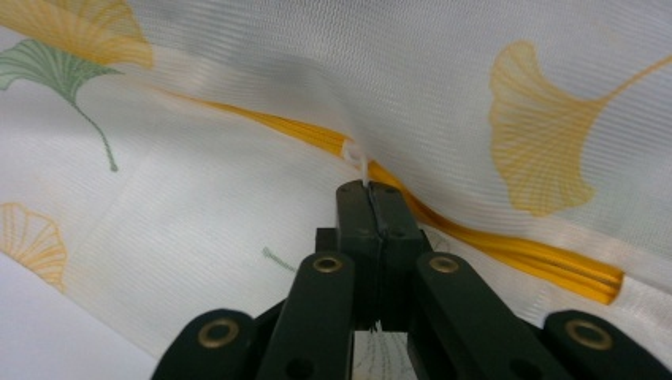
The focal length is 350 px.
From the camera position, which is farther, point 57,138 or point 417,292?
point 57,138

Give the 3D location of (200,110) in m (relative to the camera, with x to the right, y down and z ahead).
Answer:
(-0.053, -0.031, 0.135)

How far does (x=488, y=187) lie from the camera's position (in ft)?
0.359

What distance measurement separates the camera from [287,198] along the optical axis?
0.427ft

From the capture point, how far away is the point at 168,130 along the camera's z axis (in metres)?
0.138

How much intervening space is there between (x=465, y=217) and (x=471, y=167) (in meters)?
0.018

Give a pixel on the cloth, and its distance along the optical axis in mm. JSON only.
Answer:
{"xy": [238, 206], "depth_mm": 131}

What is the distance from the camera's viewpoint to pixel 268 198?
13.1 centimetres

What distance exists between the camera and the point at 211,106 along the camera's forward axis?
13.3 cm

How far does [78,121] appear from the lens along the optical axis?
0.462 ft

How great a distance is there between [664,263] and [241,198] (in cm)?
14.1

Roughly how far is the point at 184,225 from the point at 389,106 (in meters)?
0.088

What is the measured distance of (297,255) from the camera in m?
0.125

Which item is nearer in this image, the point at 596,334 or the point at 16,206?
the point at 596,334

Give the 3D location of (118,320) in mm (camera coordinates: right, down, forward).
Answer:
(-81, 49, 128)

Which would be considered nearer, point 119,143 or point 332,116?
point 332,116

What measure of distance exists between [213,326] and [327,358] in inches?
0.85

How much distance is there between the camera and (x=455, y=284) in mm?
65
